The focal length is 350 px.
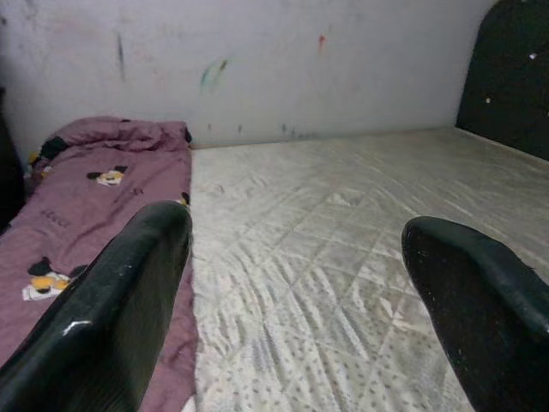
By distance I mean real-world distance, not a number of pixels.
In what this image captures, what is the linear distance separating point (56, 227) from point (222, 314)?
49.6cm

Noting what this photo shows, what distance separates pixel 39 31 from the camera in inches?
43.29

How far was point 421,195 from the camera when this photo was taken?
3.377 ft

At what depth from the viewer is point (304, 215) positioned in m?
0.922

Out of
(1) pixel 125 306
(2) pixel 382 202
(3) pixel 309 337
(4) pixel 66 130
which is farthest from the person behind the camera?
(4) pixel 66 130

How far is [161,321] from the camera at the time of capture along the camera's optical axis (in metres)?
0.083

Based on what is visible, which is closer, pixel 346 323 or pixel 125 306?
pixel 125 306

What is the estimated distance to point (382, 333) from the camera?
1.901 ft

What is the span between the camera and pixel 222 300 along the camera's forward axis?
25.65 inches

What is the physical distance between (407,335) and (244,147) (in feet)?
3.276

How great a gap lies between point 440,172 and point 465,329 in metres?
1.248

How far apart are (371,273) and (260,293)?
0.232 meters

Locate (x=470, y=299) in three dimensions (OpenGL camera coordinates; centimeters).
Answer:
(4.1, -2.0, -7.2)

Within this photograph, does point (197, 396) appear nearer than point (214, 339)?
Yes

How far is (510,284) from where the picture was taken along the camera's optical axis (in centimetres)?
6.3

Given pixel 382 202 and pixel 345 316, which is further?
pixel 382 202

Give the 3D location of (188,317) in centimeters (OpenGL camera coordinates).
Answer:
(-14.9, -19.4, -59.8)

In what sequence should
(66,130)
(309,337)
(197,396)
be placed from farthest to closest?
(66,130)
(309,337)
(197,396)

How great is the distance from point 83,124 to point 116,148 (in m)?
0.135

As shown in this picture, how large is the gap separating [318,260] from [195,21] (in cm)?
95.7

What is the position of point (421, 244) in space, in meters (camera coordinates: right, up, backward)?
(0.039, -0.011, -0.092)

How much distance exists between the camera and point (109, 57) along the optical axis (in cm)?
118.1

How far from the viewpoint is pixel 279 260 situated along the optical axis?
0.756 m
